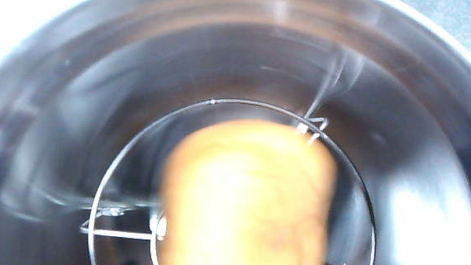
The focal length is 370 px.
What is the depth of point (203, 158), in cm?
9.7
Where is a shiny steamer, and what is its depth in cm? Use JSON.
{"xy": [415, 150], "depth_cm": 12.9}
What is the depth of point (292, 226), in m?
0.10
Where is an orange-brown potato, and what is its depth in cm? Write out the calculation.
Pixel: (241, 249)
Edge pixels: (161, 246), (324, 262)
Span in the image = sqrt((324 - 161)^2 + (262 - 246)^2) = 164 px
Actual span: about 4.4 cm
Depth = focal length * actual span / span in the image = 370 * 4.4 / 164 = 9.9 cm
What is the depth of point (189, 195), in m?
0.09
